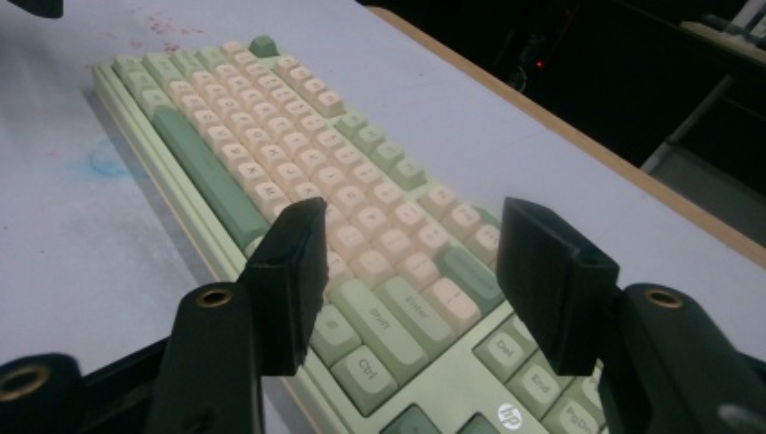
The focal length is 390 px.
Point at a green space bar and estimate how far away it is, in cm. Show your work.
Pixel: (241, 217)
Opposite edges: (196, 183), (220, 164)
Apparent span = sqrt((220 - 196)**2 + (183 - 164)**2) = 31 px
Physical span ~ 1.6 cm
Depth = focal length * physical span / apparent span = 390 * 1.6 / 31 = 20.1 cm
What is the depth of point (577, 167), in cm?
38.9
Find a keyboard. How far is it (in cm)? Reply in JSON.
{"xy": [252, 140], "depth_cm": 23.7}
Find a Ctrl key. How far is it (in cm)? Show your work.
Pixel: (365, 380)
Opposite edges: (348, 357), (382, 401)
Apparent span = sqrt((382 - 348)**2 + (401 - 357)**2) = 56 px
Physical span ~ 2.1 cm
Depth = focal length * physical span / apparent span = 390 * 2.1 / 56 = 14.6 cm
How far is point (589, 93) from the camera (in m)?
1.667
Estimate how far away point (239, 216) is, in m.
0.194
